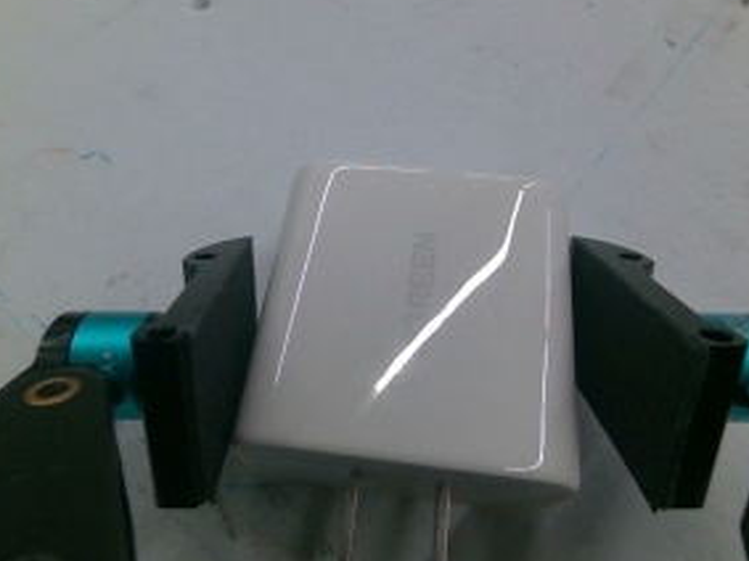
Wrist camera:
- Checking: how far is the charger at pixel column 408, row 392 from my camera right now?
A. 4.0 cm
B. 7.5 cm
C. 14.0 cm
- B. 7.5 cm
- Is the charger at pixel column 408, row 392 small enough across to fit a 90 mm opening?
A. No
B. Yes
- B. Yes
